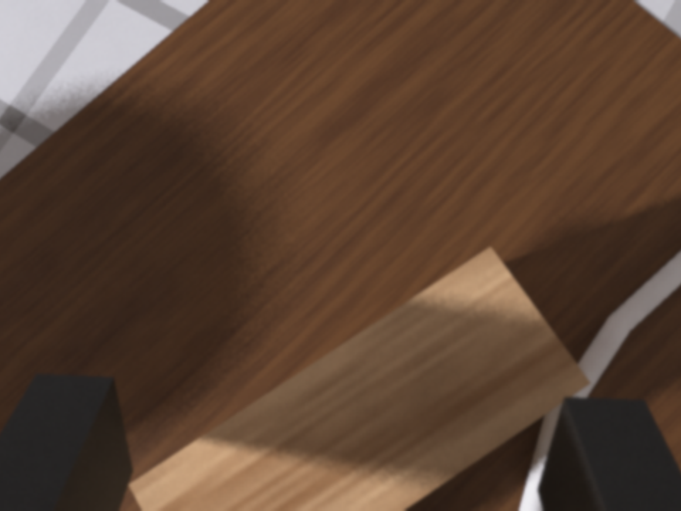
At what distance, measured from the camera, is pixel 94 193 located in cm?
17.1

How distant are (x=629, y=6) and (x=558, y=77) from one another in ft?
0.090

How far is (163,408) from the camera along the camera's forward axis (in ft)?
0.516

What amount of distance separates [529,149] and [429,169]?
0.084 ft

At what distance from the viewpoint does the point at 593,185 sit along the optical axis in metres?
0.162

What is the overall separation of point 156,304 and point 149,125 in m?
0.048

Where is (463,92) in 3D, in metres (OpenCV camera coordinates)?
(0.032, -0.042, 0.170)

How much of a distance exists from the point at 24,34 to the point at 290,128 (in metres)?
0.082

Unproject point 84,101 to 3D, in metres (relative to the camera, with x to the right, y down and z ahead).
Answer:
(-0.070, -0.042, 0.177)

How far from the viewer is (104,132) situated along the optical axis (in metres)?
0.174

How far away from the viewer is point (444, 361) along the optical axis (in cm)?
12.6

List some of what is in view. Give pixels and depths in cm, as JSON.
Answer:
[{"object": "block", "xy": [383, 408], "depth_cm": 12.5}]

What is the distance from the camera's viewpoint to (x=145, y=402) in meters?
0.158

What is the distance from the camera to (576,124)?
16.6cm

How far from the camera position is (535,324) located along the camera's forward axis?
0.126 meters
